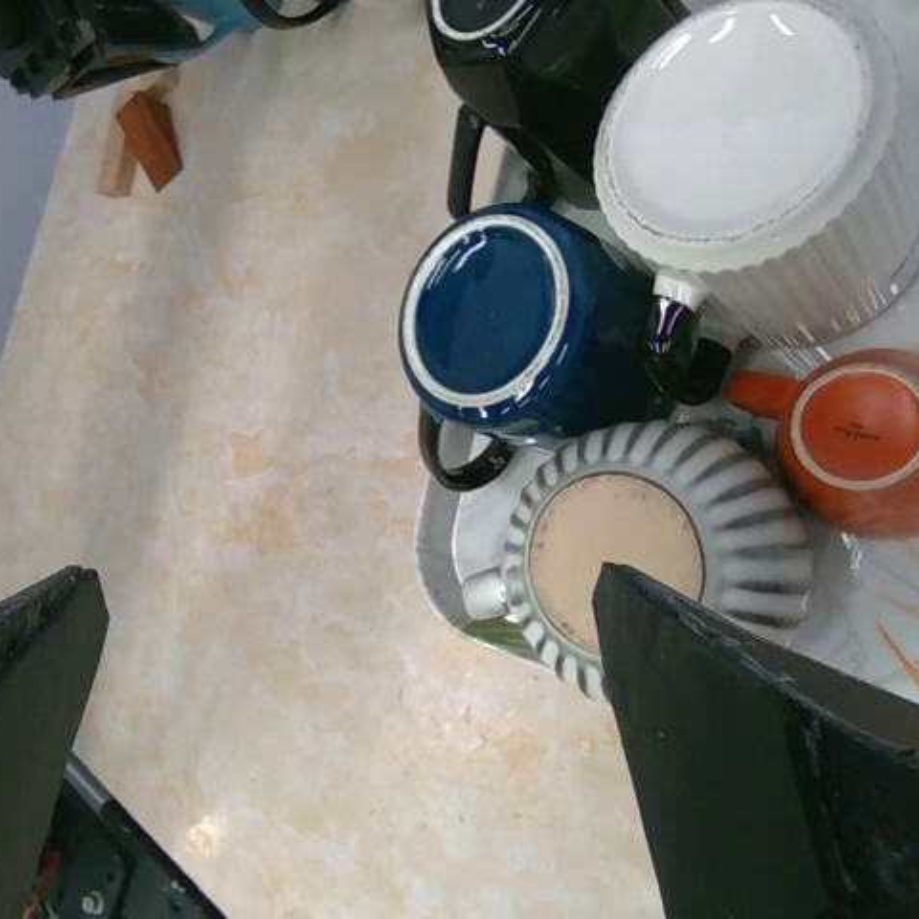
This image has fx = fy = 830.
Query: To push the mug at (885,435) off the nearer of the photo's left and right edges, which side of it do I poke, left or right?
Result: Left
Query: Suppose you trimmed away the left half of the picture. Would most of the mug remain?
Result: Yes
